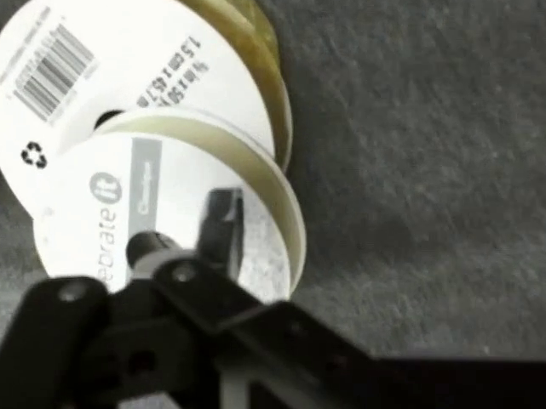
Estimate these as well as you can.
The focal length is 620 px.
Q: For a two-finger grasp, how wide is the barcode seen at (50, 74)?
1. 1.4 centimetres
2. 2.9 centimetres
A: 1
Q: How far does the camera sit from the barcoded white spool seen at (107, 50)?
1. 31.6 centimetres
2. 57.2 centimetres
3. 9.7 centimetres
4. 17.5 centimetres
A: 4
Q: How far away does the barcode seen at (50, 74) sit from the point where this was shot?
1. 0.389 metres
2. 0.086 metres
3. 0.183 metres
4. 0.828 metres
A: 3
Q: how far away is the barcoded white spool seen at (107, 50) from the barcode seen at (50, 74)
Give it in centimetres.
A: 2.1 centimetres
